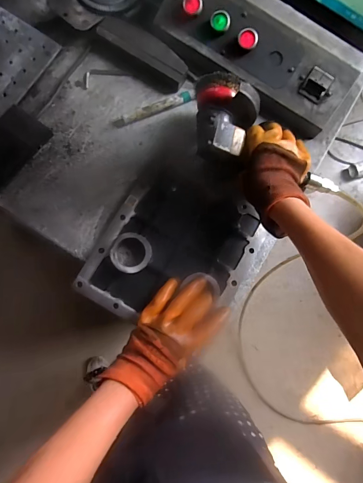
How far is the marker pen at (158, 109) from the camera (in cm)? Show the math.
Opposite edges: (112, 125), (195, 92)
Actual size across the view ≈ 14.1 cm
Apparent size = sqrt((195 - 112)^2 + (125 - 92)^2) = 89 px
Focal length ≈ 330 px
Depth = focal length * actual size / apparent size = 330 * 14.1 / 89 = 52.3 cm
